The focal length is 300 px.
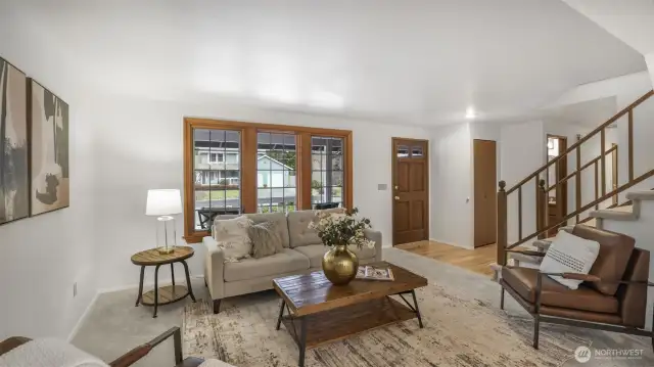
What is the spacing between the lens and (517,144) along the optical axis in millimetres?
5555

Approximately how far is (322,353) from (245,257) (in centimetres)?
136

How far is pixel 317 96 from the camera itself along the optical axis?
3.67 metres

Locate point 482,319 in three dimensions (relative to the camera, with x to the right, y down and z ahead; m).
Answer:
(1.44, 1.25, 2.73)

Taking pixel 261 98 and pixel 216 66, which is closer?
pixel 216 66

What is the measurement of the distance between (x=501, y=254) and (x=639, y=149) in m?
1.84

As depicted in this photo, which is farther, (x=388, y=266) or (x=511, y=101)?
(x=511, y=101)

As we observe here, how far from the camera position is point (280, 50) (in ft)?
7.73

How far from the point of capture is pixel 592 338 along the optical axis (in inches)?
94.1

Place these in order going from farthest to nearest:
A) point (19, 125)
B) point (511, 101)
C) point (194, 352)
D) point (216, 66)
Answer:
point (511, 101) → point (216, 66) → point (194, 352) → point (19, 125)

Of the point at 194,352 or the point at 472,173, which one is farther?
the point at 472,173

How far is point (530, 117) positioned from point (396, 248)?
3171 millimetres

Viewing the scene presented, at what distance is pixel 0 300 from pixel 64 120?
153cm

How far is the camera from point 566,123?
5539mm

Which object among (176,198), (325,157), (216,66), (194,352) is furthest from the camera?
(325,157)

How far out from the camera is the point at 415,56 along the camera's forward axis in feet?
8.25

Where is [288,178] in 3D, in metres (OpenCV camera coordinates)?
(-0.61, -0.08, 4.70)

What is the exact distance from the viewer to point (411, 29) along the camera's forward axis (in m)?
2.04

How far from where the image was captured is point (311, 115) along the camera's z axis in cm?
475

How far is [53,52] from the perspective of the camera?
7.53ft

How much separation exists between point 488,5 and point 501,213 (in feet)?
9.23

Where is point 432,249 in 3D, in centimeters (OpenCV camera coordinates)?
(190, 119, 532)

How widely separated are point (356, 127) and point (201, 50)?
3226mm
